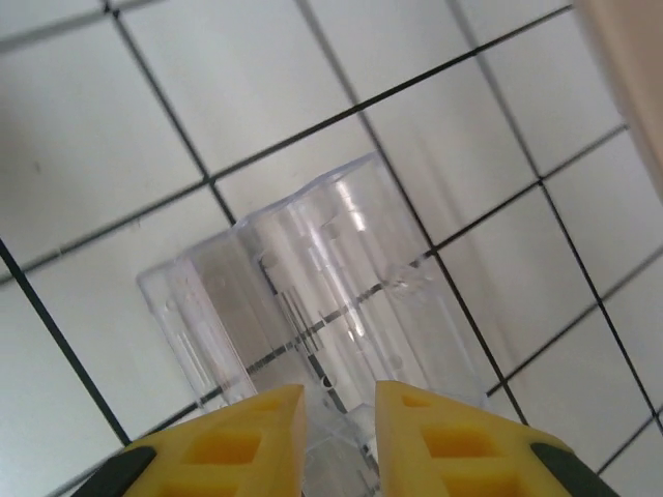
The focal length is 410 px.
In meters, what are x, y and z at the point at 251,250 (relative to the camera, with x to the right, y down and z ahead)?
(-0.044, -0.002, 0.224)

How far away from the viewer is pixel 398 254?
24.9cm

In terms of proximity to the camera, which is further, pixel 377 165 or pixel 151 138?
pixel 377 165

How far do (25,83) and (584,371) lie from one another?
1.245ft

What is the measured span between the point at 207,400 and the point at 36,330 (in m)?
0.088

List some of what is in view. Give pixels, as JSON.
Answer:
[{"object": "clear plastic tray", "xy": [342, 259]}]

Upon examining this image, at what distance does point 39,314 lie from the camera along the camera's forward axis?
194 mm

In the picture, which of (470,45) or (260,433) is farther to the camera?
(470,45)

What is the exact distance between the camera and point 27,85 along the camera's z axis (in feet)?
0.649

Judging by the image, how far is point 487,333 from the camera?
265mm

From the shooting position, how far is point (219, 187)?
0.222 m

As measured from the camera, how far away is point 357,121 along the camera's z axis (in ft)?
0.811

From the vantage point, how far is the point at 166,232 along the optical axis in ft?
0.696

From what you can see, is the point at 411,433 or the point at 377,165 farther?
the point at 377,165

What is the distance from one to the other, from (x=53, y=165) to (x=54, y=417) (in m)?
0.122

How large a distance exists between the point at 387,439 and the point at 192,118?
0.200 m

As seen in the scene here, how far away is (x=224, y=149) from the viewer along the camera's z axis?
22.4 cm

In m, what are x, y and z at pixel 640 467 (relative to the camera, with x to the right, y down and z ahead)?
(0.226, 0.157, 0.297)
